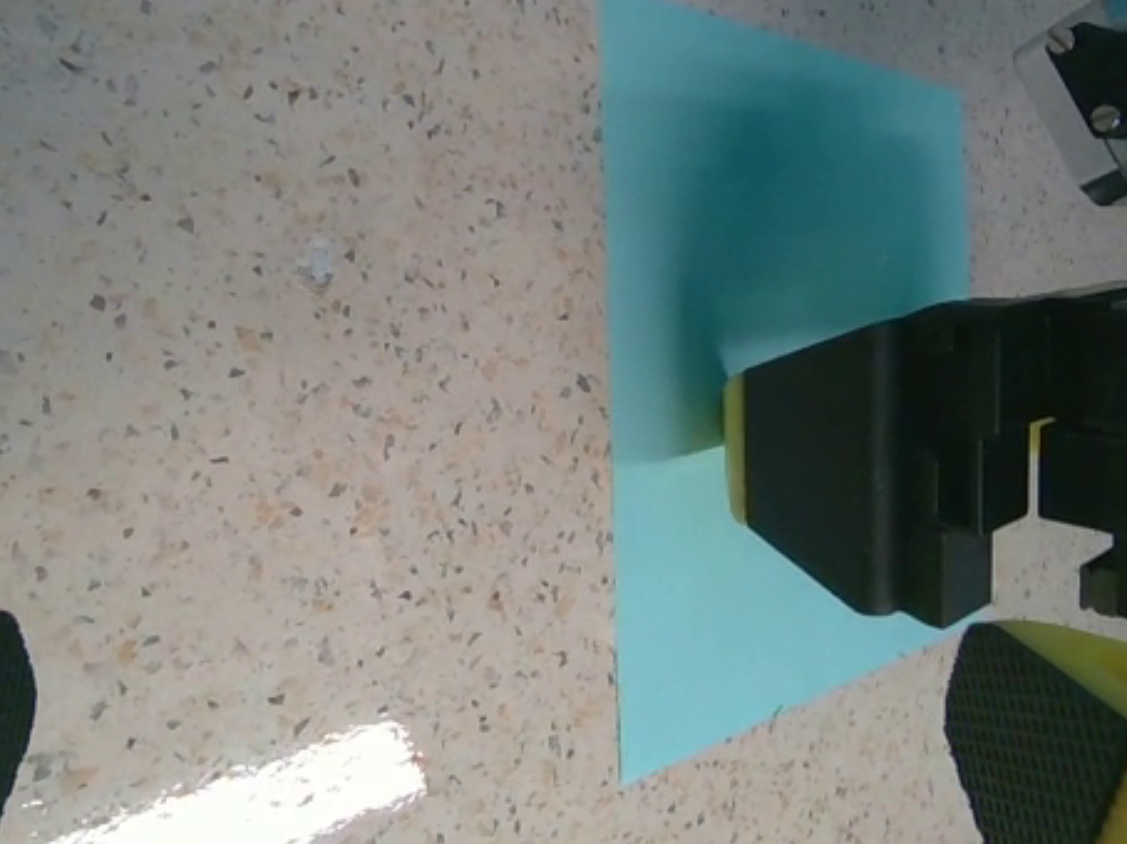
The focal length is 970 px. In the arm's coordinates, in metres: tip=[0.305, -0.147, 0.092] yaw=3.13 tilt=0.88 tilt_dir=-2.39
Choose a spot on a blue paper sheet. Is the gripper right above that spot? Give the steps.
Blue paper sheet: at (785, 177)
Going straight down, the gripper lands at: (153, 549)
Offset right in the image ~ 0.180 m
Offset up in the image ~ 0.087 m
Image right, in the arm's axes = (cos(yaw), sin(yaw)) = (cos(3.13), sin(3.13)) = (-1.000, 0.012)
Image up, in the arm's axes = (-sin(yaw), cos(yaw)) = (-0.012, -1.000)
Move = offset right * image right + offset up * image up = 0.180 * (-1.000, 0.012) + 0.087 * (-0.012, -1.000) = (-0.181, -0.085) m
Goal = tip + move = (0.305, -0.147) + (-0.181, -0.085) = (0.124, -0.232) m
Distance to move = sqrt((-0.181)**2 + (-0.085)**2) = 0.200 m
Lined up (within 0.02 m)? 0.200 >= 0.02, so no
